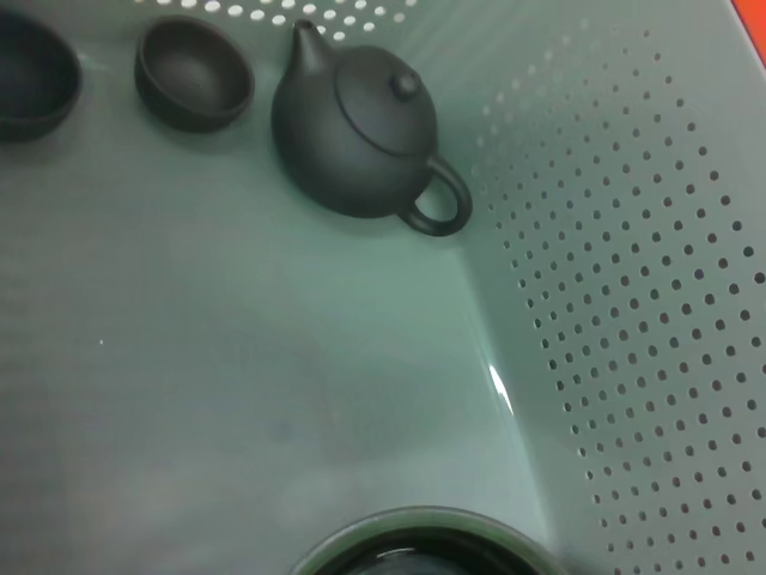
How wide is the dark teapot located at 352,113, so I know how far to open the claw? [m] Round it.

roughly 0.09 meters

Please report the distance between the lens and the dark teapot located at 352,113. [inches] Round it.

roughly 12 inches

